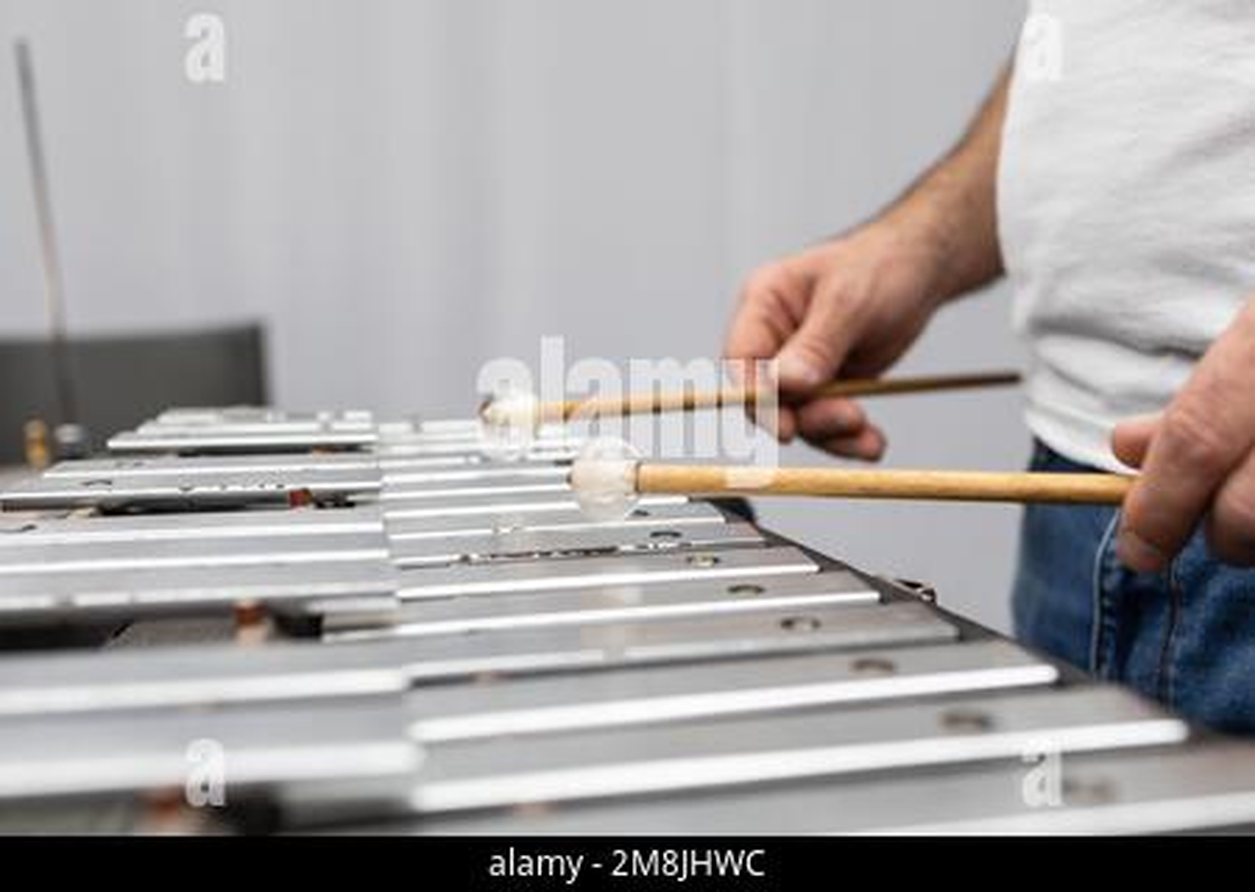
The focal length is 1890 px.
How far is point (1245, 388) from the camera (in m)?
0.77
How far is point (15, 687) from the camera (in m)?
0.66
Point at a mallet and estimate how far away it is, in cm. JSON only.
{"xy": [631, 480], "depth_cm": 81.5}
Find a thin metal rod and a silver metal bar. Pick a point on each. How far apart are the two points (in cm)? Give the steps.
Thin metal rod: at (46, 238), depth ≈ 160.4 cm
Silver metal bar: at (785, 751), depth ≈ 65.2 cm
Offset in the image plane ≈ 61.7 cm
Depth offset = 160.4 − 65.2 = 95.2 cm
Straight-line distance = √(offset in the image plane² + depth offset²) = √(61.7² + 95.2²) = 113.4 cm
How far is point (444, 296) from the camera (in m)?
1.81
